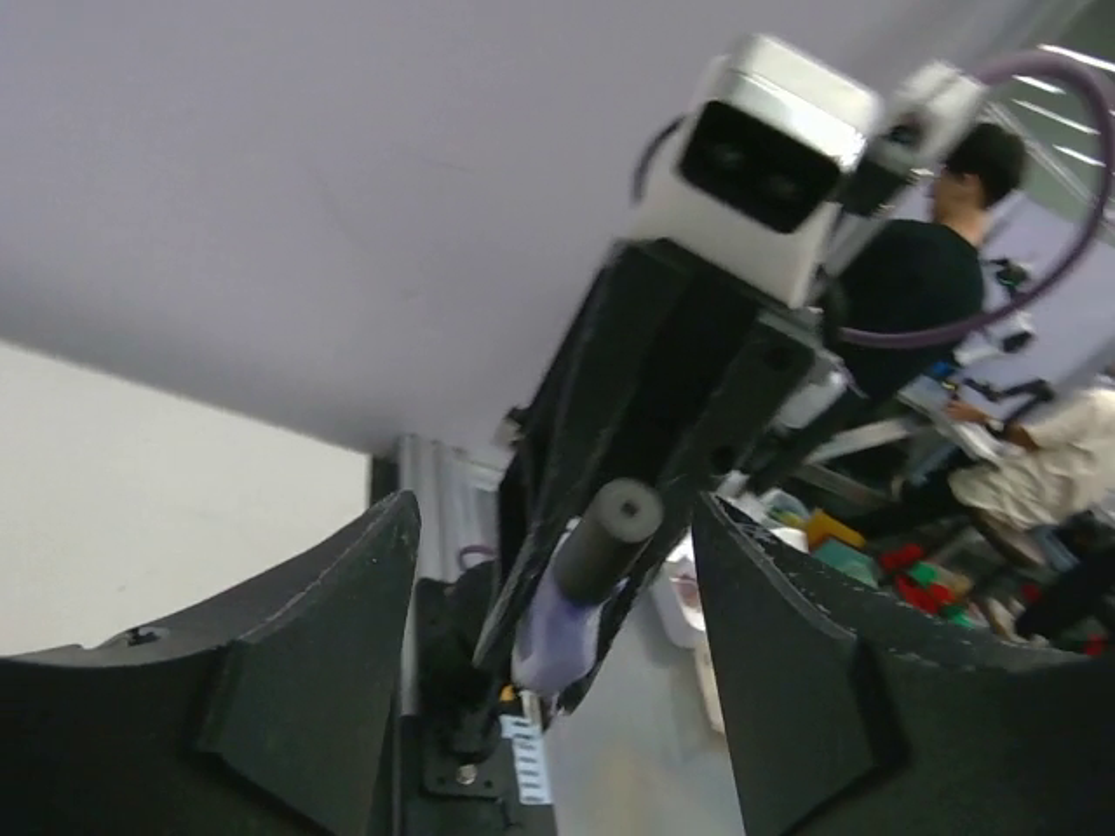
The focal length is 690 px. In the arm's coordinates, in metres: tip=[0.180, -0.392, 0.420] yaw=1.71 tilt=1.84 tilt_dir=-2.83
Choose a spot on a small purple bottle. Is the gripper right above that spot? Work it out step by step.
Small purple bottle: pixel (554, 643)
Going straight down, the gripper lands: below the image
Error right in the image ≈ 0.022 m
Error up in the image ≈ -0.002 m
Image right, in the arm's axes = (cos(yaw), sin(yaw)) = (cos(1.71), sin(1.71)) = (-0.139, 0.990)
Image up, in the arm's axes = (-sin(yaw), cos(yaw)) = (-0.990, -0.139)
Move = error right * image right + error up * image up = 0.022 * (-0.139, 0.990) + (-0.002) * (-0.990, -0.139) = (-0.001, 0.022) m
Goal = tip + move = (0.180, -0.392) + (-0.001, 0.022) = (0.179, -0.370) m
Length of the move = sqrt((-0.001)^2 + 0.022^2) = 0.022 m
Lined up (within 0.02 m)? 0.022 >= 0.02, so no
